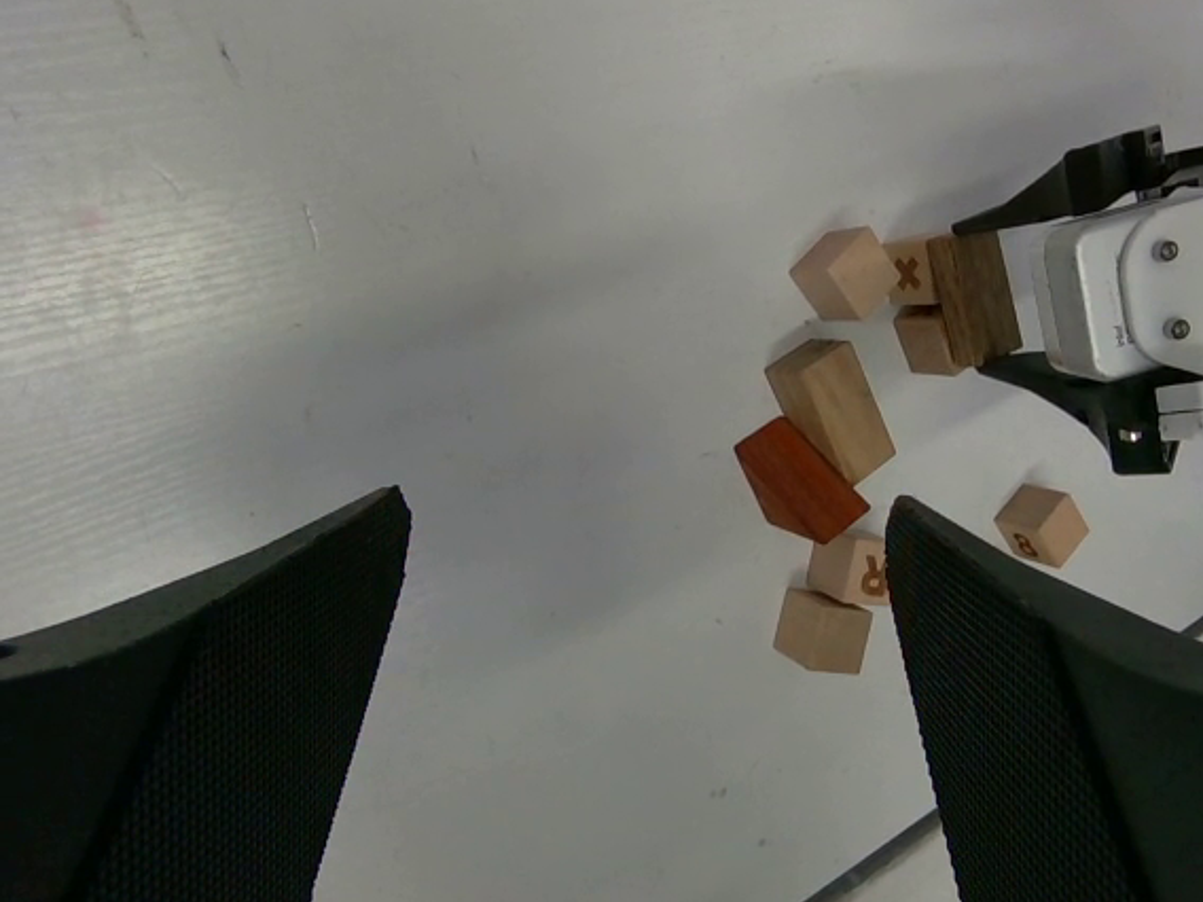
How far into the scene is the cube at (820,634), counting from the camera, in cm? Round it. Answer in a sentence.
Measured from the camera, the cube at (820,634) is 37 centimeters away.

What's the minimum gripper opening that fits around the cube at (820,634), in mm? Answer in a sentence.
To grasp the cube at (820,634), the gripper must open about 40 millimeters.

